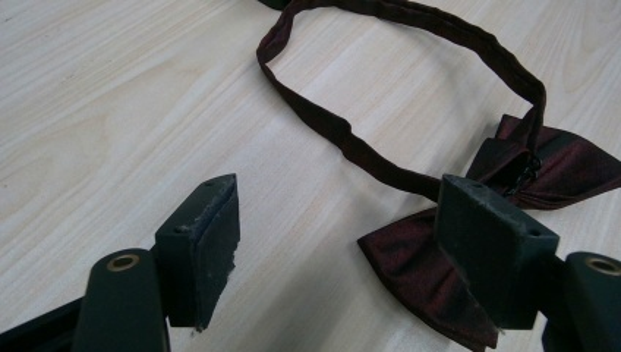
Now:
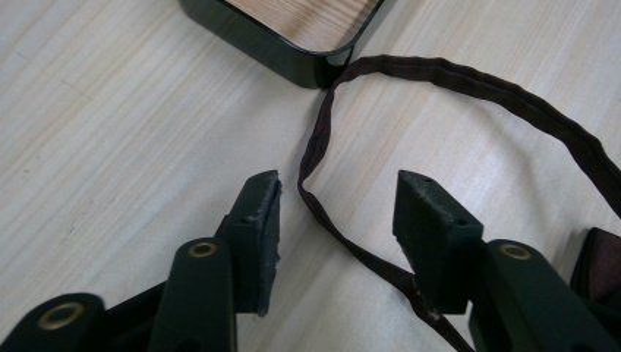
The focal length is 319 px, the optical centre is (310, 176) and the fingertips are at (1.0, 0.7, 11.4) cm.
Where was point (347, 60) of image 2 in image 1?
out of view
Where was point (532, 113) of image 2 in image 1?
[449, 29]
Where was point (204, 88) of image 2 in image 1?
[198, 2]
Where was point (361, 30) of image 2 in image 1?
out of view
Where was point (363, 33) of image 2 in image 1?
out of view
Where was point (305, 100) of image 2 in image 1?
[272, 18]
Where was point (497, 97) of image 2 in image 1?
[423, 21]
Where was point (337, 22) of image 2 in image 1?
out of view
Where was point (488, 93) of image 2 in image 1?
[417, 19]
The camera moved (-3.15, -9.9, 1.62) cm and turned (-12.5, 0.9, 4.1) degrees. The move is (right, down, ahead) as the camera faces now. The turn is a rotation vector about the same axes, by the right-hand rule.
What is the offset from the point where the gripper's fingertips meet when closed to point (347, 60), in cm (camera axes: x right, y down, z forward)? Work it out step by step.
Same point in image 1: out of view, so can't triangulate
Estimated depth ≈ 14.1 cm
Right of the camera = (x − centre x) × depth / focal length = (347 − 310) × 14.1 / 319 = 1.6 cm
Down from the camera = (y − centre y) × depth / focal length = (60 − 176) × 14.1 / 319 = -5.1 cm
Offset = (right, down, depth) − fingertips = (1.6, -5.1, 14.1) − (1.0, 0.7, 11.4) = (0.6, -5.8, 2.7) cm
Between the fingers? no
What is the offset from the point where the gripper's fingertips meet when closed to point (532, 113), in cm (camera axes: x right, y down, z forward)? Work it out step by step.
Same point in image 1: (449, 29)
Lens distortion: small
Without the rotation = (449, 29) rotated by (12.5, -0.9, -4.1) degrees = (448, -76)
Shift in y = -76 − 113 = -189 px
Pixels from centre = -76 − 176 = -252 px
Depth = (focal length × move down − pixels from centre × move ahead) / shift = (319 × (-9.9) − (-252) × 1.62) / (-189) = (-3158.1 − (-408.24)) / (-189) = -2749.86 / (-189) = 14.5 cm
Right of the camera = (x − centre x) × depth / focal length = (532 − 310) × 14.5 / 319 = 10.1 cm
Down from the camera = (y − centre y) × depth / focal length = (113 − 176) × 14.5 / 319 = -2.9 cm
Offset = (right, down, depth) − fingertips = (10.1, -2.9, 14.5) − (1.0, 0.7, 11.4) = (9.1, -3.6, 3.1) cm
Between the fingers? no
